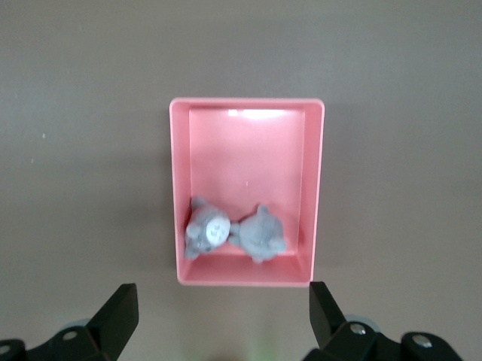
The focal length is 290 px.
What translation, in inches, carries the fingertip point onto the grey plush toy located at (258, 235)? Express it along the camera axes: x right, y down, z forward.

(1.6, 1.5, 14.7)

